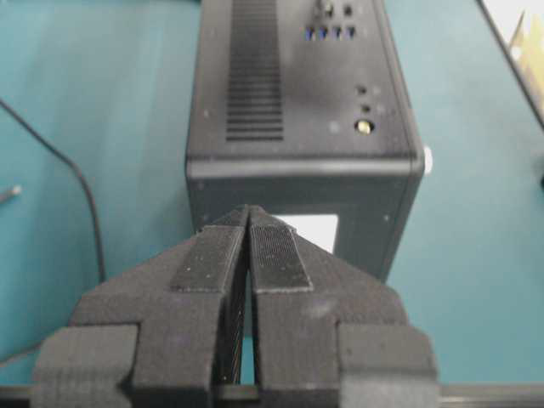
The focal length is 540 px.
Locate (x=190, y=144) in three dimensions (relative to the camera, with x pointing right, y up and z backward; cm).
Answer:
(-3.6, 2.8, -27.3)

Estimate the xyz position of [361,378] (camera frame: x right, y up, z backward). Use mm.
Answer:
(14, -25, -74)

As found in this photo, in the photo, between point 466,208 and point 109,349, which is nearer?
point 109,349

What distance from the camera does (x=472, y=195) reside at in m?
0.514

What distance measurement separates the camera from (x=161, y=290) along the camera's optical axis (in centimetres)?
9.1

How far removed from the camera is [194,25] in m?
0.694

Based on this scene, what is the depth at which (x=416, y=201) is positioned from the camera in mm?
509

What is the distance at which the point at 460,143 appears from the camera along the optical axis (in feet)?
1.835

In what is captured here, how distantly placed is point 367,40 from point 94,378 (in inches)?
11.72

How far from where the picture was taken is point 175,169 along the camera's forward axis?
53.1cm

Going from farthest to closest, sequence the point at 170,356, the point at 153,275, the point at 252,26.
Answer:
the point at 252,26 > the point at 153,275 > the point at 170,356

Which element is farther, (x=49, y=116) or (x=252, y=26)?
(x=49, y=116)

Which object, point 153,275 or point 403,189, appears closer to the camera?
point 153,275

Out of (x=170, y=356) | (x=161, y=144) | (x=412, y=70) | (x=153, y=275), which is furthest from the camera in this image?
(x=412, y=70)

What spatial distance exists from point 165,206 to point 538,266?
333 mm

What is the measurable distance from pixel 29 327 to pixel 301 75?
0.951 ft

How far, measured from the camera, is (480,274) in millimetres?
456

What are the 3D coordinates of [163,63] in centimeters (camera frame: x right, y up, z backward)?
(-11.7, 16.3, -64.1)

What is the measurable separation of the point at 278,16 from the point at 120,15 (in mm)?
429

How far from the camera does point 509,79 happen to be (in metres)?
0.629

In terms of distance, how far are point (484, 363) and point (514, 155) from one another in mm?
239

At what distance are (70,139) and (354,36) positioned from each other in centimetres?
34.1

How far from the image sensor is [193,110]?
290 millimetres
